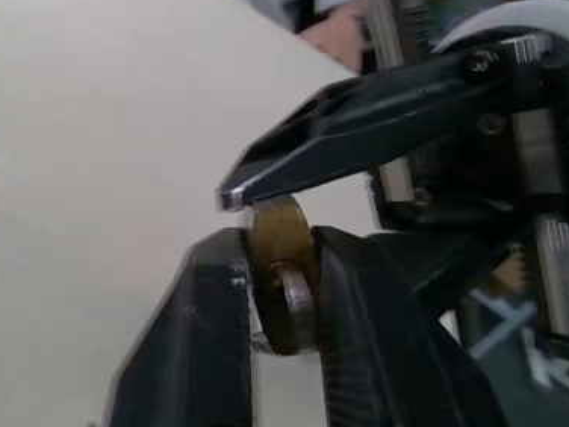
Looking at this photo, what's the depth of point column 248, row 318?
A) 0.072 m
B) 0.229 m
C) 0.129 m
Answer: A
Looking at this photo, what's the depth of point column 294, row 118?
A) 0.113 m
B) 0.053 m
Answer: A
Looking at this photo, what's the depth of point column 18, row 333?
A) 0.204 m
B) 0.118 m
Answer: A
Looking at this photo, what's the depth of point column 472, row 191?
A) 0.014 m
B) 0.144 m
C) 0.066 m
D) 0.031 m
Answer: B
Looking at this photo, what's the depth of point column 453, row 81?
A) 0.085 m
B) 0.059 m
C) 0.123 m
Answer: C
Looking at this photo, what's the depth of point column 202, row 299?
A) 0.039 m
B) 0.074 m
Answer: B
